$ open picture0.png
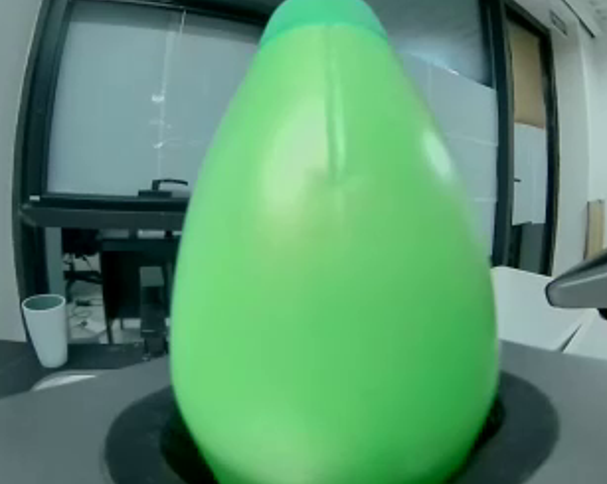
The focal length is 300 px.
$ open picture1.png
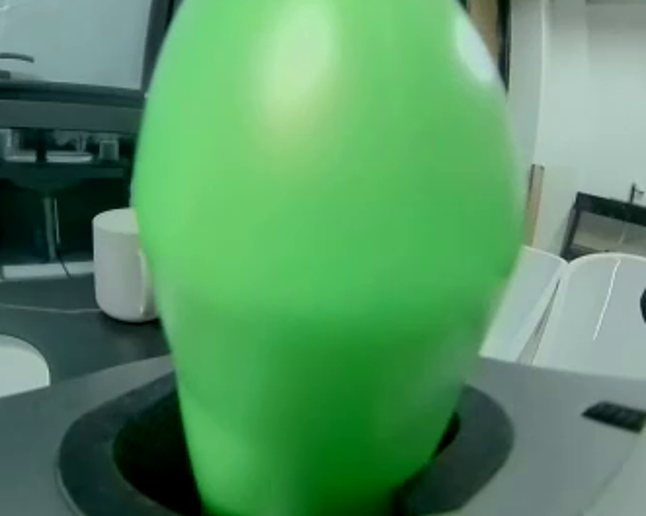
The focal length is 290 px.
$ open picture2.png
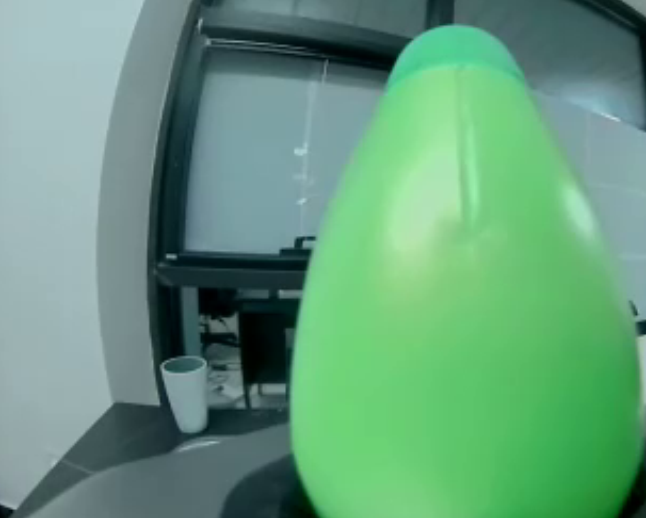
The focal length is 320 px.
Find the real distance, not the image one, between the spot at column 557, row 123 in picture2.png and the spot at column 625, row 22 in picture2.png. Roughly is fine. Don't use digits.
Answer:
One hundred thirteen centimetres.
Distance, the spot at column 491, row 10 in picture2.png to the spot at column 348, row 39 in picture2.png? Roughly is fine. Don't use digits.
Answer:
Seventy-nine centimetres.
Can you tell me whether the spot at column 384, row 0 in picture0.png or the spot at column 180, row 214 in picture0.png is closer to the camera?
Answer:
The spot at column 180, row 214 in picture0.png.
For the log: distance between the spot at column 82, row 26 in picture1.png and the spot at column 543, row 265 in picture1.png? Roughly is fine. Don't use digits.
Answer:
One hundred ninety-eight centimetres.
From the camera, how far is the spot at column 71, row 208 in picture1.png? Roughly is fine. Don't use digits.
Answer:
Sixty-one centimetres.
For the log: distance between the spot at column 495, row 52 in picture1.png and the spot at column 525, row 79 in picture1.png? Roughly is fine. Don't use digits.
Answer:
Thirty-five centimetres.
